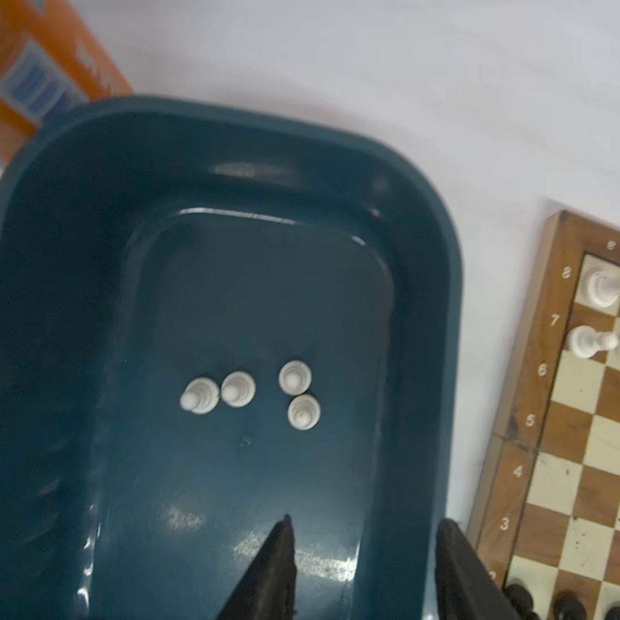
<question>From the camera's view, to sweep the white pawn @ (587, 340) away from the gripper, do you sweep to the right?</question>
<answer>yes</answer>
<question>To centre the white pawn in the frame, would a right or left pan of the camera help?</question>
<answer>right</answer>
